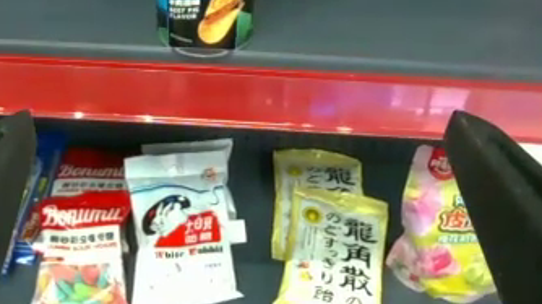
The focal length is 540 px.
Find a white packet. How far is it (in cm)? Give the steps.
Pixel: (185, 280)
Endpoints: (136, 236), (225, 230)
Apparent span = √((225 − 136)² + (236 − 230)²) = 89 px
Physical span ≈ 11.8 cm
Depth = focal length × physical span / apparent span = 540 × 11.8 / 89 = 71.6 cm
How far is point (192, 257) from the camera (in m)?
0.70
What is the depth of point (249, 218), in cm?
77.1
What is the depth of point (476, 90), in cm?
34.7
